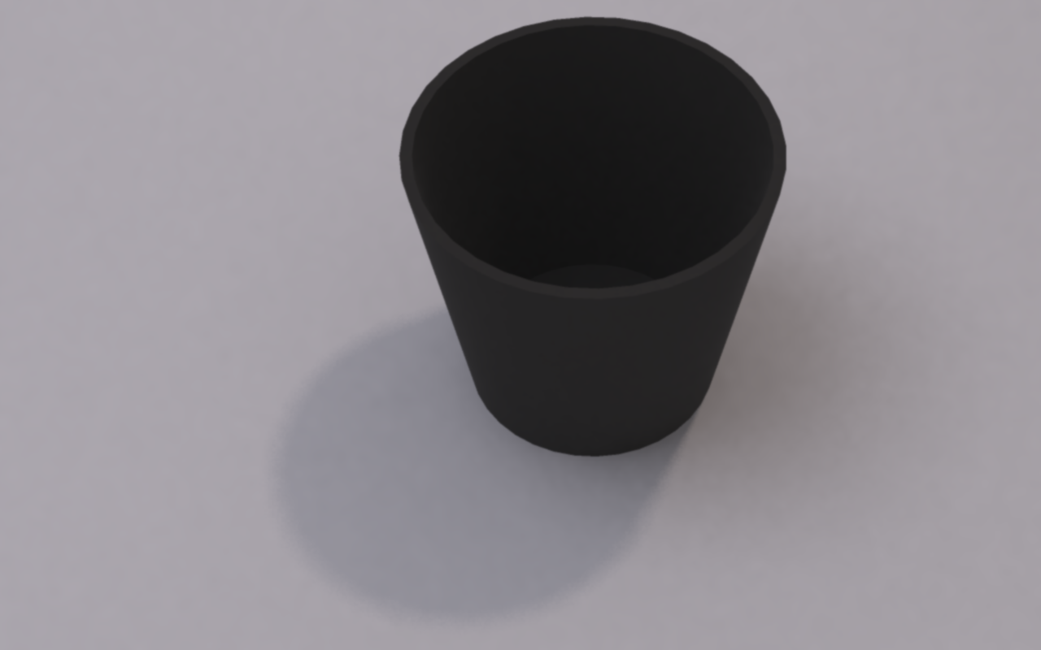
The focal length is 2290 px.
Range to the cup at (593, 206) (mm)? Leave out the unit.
597
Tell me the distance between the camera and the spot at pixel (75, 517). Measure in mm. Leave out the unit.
567
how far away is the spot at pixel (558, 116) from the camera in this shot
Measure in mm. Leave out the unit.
578
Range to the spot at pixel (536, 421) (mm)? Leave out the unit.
565
